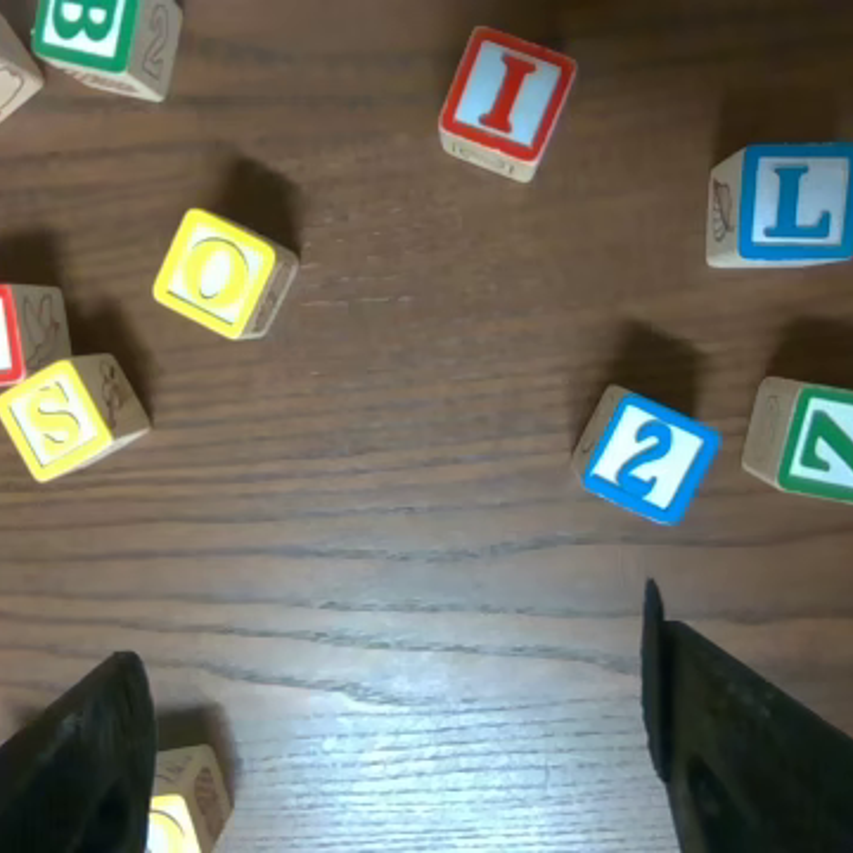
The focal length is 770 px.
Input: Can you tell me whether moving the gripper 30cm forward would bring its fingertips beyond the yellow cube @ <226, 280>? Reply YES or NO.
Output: YES
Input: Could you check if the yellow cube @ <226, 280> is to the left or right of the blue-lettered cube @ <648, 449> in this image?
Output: left
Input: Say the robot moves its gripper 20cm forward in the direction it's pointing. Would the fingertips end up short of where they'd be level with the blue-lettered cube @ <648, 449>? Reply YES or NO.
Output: NO
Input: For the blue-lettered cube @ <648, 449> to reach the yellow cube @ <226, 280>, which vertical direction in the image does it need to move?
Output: up
